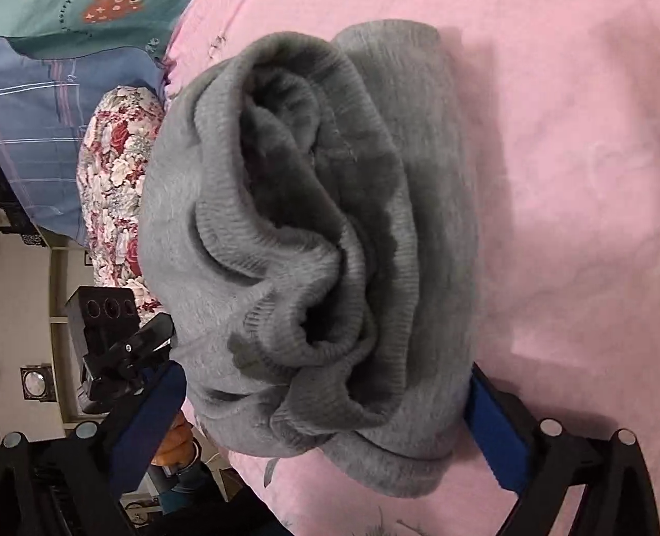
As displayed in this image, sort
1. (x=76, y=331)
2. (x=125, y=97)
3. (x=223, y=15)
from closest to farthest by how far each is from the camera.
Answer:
(x=76, y=331) → (x=223, y=15) → (x=125, y=97)

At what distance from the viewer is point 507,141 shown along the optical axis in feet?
0.326

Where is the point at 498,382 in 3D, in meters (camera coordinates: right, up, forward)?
(0.061, -0.041, 0.097)

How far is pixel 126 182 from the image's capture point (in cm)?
56.5

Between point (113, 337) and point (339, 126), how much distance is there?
0.955ft

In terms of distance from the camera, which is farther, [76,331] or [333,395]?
[76,331]

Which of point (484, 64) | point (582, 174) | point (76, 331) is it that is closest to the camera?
point (582, 174)

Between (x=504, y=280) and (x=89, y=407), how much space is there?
32.7cm

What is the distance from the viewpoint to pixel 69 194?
40.31 inches

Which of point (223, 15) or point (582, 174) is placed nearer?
point (582, 174)

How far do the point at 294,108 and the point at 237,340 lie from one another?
71 mm

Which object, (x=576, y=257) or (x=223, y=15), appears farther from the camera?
(x=223, y=15)

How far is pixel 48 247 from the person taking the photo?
1704mm

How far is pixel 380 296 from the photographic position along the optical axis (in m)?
0.090

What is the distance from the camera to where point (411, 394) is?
9.2 cm

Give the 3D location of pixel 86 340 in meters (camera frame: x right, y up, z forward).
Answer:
(-0.219, -0.065, 0.219)

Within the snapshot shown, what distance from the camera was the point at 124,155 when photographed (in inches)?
22.03

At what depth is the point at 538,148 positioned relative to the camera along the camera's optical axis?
9.0 centimetres

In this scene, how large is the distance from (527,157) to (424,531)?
0.547 ft

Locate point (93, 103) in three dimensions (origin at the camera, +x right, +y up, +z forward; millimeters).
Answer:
(-657, 466, 614)

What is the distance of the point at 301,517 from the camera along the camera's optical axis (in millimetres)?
178

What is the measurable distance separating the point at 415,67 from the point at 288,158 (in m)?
0.059
